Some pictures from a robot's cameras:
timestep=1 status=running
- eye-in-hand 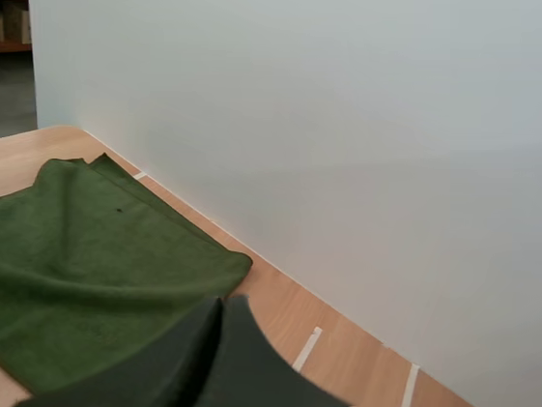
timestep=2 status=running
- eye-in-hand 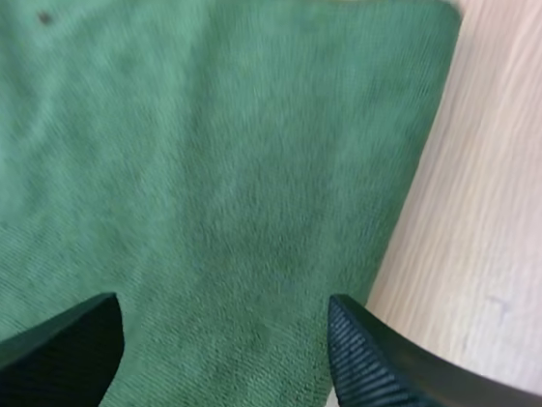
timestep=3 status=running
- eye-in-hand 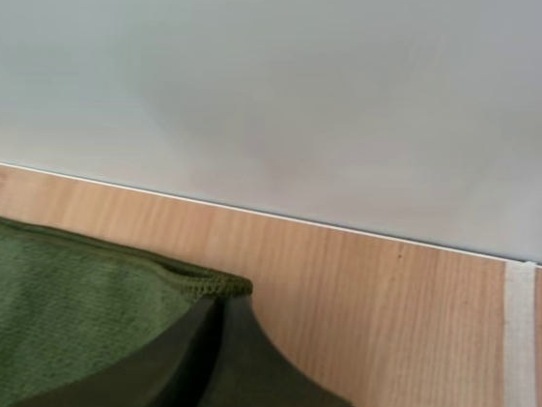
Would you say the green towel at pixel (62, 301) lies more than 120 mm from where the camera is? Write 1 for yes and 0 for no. 1
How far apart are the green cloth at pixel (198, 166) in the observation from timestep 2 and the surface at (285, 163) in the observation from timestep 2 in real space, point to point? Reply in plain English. I get 45 mm.
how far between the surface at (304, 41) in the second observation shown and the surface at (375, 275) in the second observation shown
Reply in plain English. approx 115 mm
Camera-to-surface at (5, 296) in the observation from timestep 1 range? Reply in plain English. The surface at (5, 296) in the observation from timestep 1 sits about 462 mm away.
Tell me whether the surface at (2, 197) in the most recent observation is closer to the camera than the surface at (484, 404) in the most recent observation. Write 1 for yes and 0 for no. 0
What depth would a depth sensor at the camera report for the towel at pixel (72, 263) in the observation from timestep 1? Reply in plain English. Roughly 532 mm from the viewpoint.
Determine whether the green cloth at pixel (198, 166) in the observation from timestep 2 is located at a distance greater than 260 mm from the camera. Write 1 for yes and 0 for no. 0
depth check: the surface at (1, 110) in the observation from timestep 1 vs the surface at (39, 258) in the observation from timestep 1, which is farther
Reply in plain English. That would be the surface at (1, 110) in the observation from timestep 1.
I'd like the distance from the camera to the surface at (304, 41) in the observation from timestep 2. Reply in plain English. That's 183 mm.
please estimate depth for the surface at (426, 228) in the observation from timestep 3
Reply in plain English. Depth: 164 mm.
